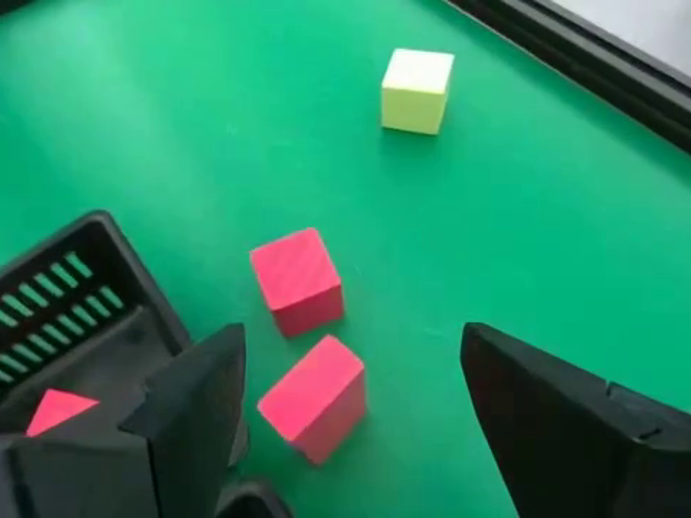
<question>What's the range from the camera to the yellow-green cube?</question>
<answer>22.6 cm</answer>
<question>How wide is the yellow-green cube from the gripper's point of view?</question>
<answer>3.2 cm</answer>
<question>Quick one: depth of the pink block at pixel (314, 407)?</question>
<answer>12.8 cm</answer>
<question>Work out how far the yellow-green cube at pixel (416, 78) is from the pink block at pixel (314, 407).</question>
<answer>17.1 cm</answer>
